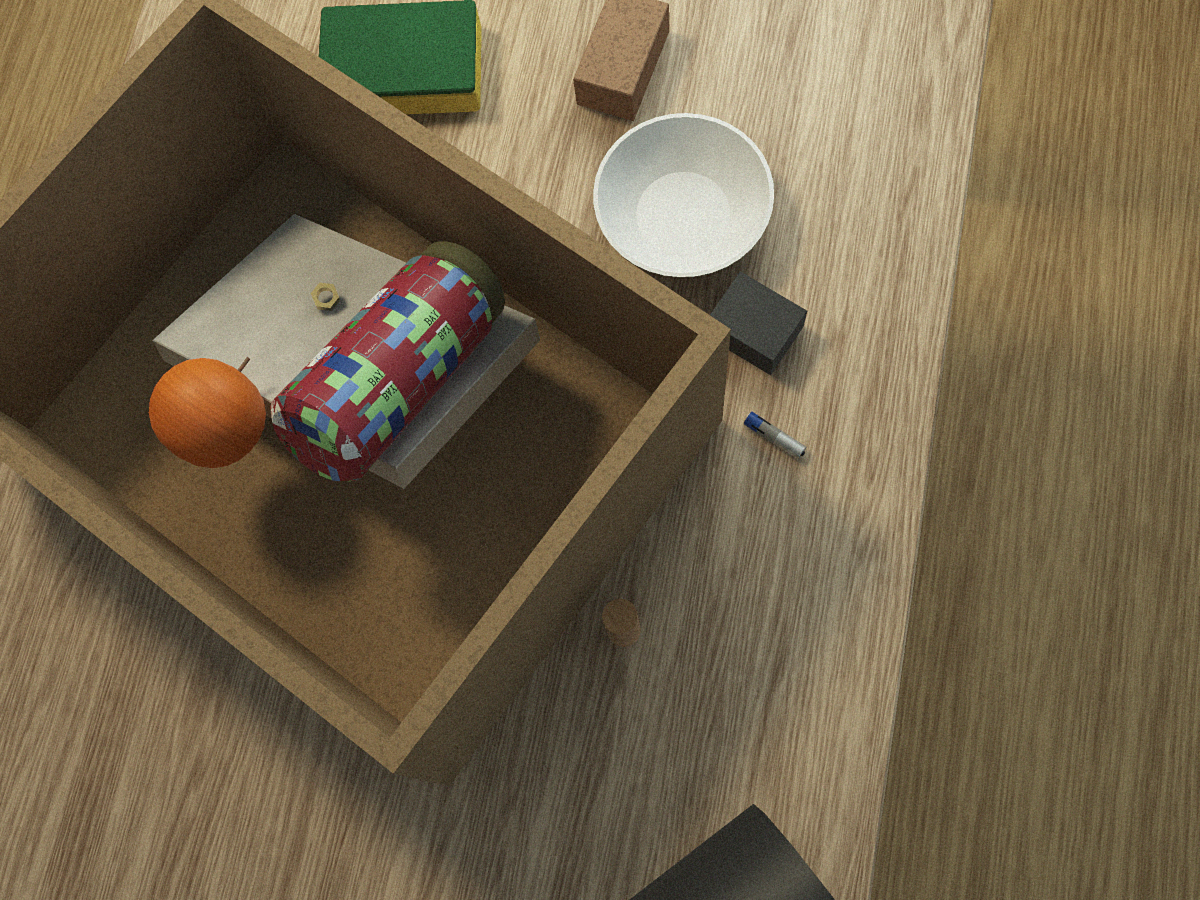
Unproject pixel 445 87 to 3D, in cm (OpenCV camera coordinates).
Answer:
(-11.0, -25.9, 95.5)

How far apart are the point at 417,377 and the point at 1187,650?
109.1 cm

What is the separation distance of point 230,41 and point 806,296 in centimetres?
41.6

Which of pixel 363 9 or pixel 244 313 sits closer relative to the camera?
pixel 244 313

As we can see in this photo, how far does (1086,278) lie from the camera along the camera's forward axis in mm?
1630

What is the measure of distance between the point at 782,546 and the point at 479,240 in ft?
0.925

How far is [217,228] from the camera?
0.967m

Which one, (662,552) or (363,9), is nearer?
(662,552)

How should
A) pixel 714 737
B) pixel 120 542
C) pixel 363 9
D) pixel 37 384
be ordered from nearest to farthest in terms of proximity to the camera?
1. pixel 120 542
2. pixel 714 737
3. pixel 37 384
4. pixel 363 9

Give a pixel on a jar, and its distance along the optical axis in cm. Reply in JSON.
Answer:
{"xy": [388, 362], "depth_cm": 75.7}

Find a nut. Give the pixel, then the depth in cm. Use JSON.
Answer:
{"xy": [325, 288], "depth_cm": 87.5}

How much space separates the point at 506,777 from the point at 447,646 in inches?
3.63

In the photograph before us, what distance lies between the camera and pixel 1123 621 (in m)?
1.513

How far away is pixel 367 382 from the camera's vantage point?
29.41 inches

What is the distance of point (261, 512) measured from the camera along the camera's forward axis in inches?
35.65

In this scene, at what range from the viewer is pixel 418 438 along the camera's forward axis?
2.626 feet

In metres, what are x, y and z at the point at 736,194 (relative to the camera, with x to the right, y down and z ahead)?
(0.096, -0.180, 0.944)

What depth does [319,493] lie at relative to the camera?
90.7 centimetres

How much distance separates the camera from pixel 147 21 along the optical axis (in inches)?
40.30
